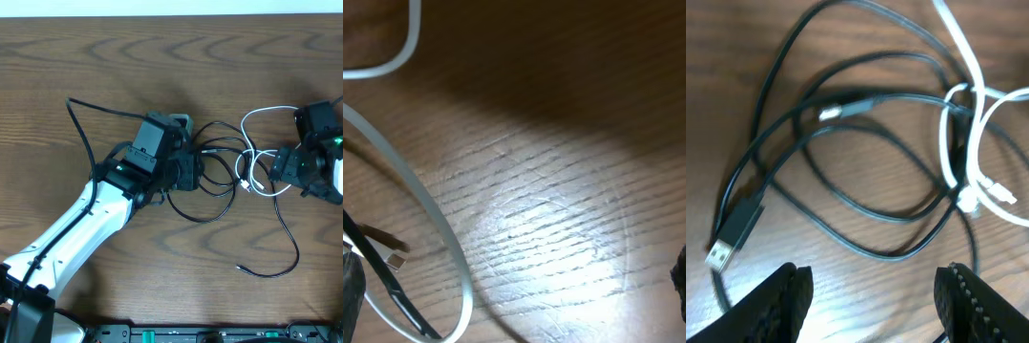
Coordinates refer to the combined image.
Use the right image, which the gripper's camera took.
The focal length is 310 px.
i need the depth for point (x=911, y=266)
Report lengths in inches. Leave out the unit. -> 8.4
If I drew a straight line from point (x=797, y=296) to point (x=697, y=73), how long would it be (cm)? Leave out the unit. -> 15.2
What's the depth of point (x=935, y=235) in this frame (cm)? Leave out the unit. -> 22.0
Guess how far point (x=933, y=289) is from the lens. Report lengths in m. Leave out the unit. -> 0.082
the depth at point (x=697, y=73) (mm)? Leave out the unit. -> 175
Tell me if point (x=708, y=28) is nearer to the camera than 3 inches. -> No
